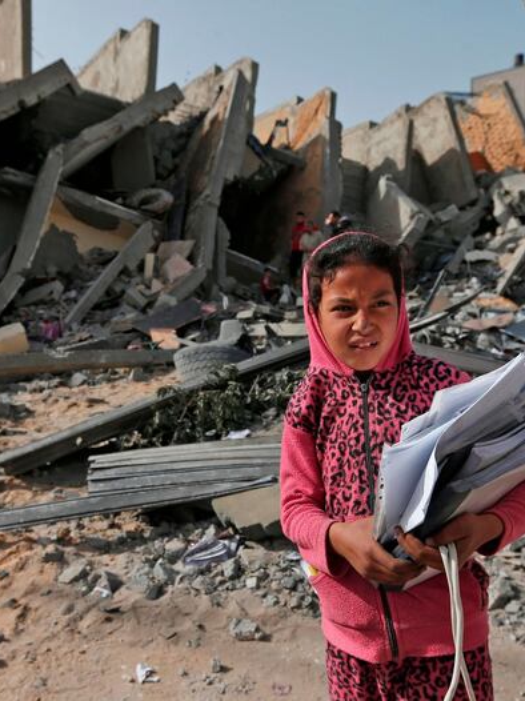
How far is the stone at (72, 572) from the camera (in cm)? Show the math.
Edge pixels: (59, 583), (88, 562)
Physical size ≈ 17.1 cm
Size in the image = √((88 − 59)² + (583 − 562)²) = 36 px
Focal length ≈ 630 px
Distance = focal length × physical size / size in the image = 630 × 17.1 / 36 = 299.2 cm
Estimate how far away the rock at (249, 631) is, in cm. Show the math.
Edge pixels: (230, 633), (268, 634)
Physical size ≈ 15.9 cm
Size in the image = √((268 − 230)² + (634 − 633)²) = 38 px
Distance = focal length × physical size / size in the image = 630 × 15.9 / 38 = 263.6 cm
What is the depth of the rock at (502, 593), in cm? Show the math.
Edge pixels: (500, 577), (500, 609)
Physical size ≈ 13.8 cm
Size in the image = 609 − 577 = 32 px
Distance = focal length × physical size / size in the image = 630 × 13.8 / 32 = 271.7 cm
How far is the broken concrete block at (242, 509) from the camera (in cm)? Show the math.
Edge pixels: (211, 506), (280, 506)
Physical size ≈ 34.9 cm
Size in the image = 280 − 211 = 69 px
Distance = focal length × physical size / size in the image = 630 × 34.9 / 69 = 318.7 cm
